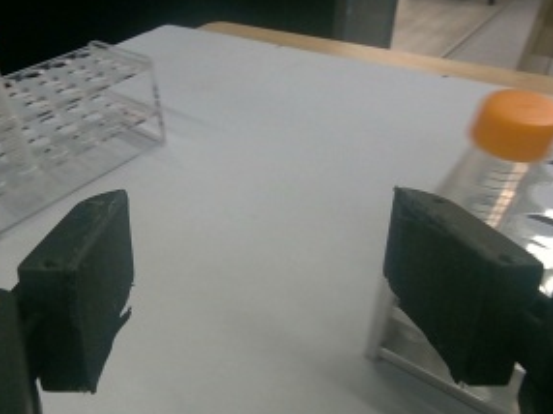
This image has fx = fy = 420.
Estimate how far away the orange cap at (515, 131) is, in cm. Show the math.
Physical span ≈ 2.0 cm
Endpoints: (503, 157), (535, 93)
Span in the image = sqrt((535 - 503)^2 + (157 - 93)^2) = 72 px
Distance from the camera = focal length * physical span / span in the image = 420 * 2.0 / 72 = 11.7 cm
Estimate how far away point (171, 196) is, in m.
0.30
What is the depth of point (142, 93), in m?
0.44
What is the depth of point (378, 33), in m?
1.84
